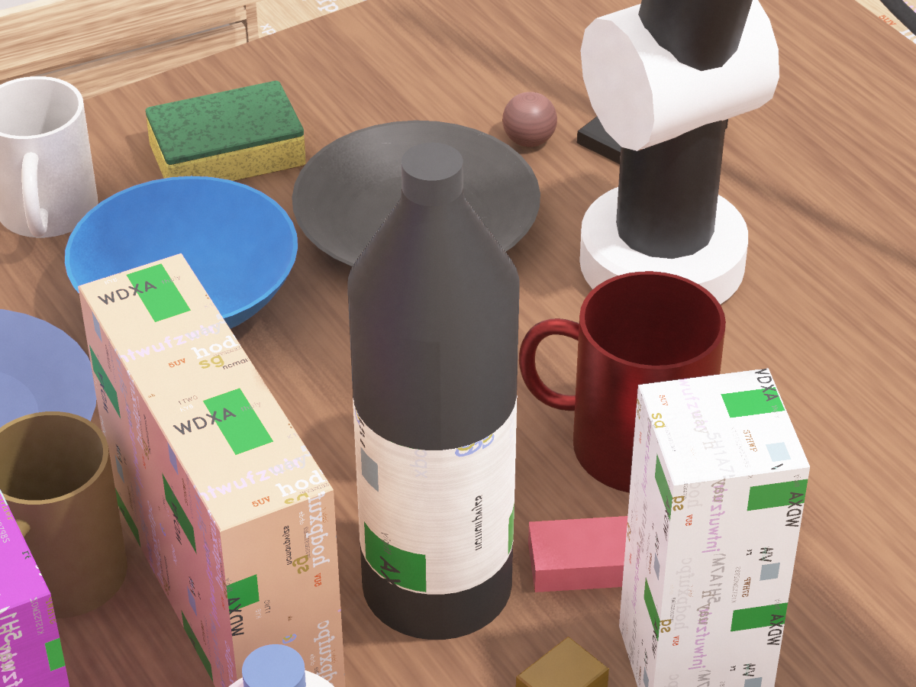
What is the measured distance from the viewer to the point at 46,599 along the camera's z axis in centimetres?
89.0

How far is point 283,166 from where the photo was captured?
151.3cm

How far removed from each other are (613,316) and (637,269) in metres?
0.10

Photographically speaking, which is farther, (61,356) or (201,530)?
(61,356)

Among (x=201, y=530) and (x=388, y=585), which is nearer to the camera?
(x=201, y=530)

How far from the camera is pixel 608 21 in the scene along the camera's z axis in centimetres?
129.0

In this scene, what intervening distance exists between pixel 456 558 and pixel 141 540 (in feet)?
0.67

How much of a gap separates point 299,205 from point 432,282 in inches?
17.00

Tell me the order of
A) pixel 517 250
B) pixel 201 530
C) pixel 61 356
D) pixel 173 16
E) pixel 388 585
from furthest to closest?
1. pixel 173 16
2. pixel 517 250
3. pixel 61 356
4. pixel 388 585
5. pixel 201 530

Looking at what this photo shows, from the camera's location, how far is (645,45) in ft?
4.18

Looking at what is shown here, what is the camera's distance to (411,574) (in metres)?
1.17

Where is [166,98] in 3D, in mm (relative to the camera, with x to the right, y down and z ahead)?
(-220, -184, 1582)

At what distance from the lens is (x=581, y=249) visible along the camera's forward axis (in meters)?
1.43

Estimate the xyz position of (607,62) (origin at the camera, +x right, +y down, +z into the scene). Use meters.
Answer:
(0.093, -0.175, 1.309)

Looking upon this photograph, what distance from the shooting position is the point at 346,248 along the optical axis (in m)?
1.44

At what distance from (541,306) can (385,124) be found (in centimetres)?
20.2

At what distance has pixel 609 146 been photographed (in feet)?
4.98
